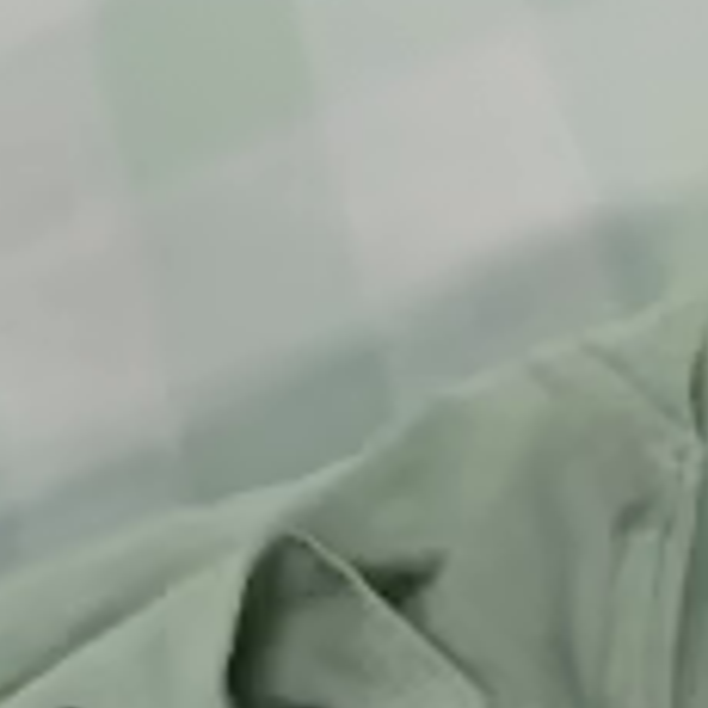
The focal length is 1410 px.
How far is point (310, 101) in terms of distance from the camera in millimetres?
262

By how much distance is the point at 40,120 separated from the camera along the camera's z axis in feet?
0.94

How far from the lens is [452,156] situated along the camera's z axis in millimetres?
250

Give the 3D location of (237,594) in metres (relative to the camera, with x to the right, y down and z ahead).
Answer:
(-0.020, 0.042, 0.243)

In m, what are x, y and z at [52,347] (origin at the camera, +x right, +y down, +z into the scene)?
(-0.059, -0.001, 0.273)

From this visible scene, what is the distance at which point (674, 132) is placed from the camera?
0.24 metres

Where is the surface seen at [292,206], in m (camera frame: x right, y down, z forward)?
(-0.011, -0.027, 0.259)

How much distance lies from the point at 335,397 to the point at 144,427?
38mm

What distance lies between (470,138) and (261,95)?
4.2 cm

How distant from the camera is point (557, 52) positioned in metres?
0.25

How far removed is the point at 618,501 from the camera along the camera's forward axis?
0.22m

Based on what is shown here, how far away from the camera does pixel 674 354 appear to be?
0.745 feet

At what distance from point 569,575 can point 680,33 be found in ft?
0.29

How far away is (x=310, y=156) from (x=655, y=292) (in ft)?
0.22

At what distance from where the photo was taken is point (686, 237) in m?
0.23

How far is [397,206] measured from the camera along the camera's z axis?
251 mm

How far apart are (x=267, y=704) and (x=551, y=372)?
0.243ft

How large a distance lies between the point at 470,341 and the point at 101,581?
0.08m
